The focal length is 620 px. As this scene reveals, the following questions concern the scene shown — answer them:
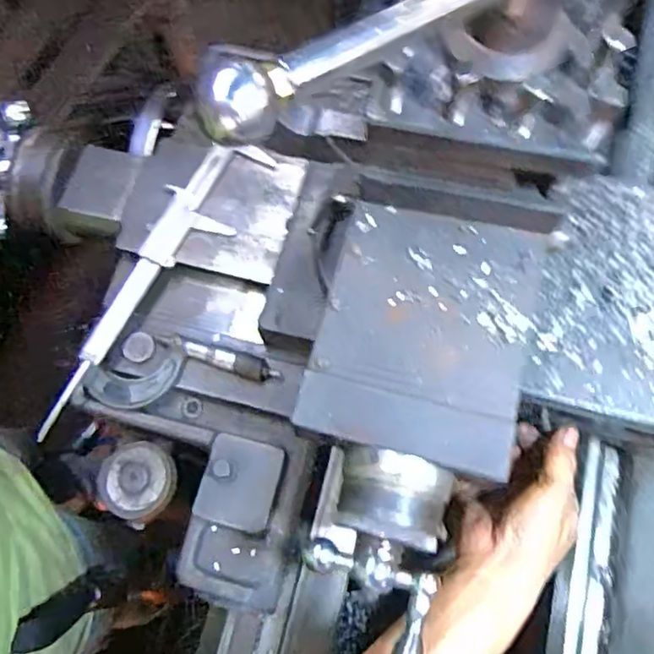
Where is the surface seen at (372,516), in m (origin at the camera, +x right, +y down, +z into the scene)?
(0.026, 0.108, 0.356)

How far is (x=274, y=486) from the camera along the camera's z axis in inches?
18.47

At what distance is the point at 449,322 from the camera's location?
15.52 inches

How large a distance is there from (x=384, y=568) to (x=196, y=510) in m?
0.165

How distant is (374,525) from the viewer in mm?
354

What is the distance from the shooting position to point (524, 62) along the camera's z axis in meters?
0.330

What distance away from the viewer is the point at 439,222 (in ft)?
1.359

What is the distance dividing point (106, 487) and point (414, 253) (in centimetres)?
30.4

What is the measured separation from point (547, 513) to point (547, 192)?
21.3cm

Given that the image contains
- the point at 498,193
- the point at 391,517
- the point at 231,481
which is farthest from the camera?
the point at 231,481

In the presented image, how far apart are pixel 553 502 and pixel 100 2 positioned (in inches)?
53.53

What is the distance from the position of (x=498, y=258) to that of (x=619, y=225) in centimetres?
13.4

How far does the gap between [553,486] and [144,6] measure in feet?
4.306

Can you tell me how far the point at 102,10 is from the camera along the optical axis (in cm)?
132.6

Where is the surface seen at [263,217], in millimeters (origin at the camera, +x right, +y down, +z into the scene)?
(-54, -93, 528)

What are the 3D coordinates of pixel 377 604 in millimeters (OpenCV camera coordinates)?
(39, 213, 480)

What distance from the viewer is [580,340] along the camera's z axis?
17.75 inches

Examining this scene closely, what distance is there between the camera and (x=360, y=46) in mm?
257

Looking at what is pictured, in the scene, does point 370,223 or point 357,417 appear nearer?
point 357,417

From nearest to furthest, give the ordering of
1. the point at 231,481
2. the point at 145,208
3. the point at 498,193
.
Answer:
the point at 498,193 → the point at 231,481 → the point at 145,208

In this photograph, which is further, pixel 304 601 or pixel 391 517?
pixel 304 601

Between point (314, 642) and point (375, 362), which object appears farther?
point (314, 642)

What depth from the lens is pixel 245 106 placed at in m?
0.228
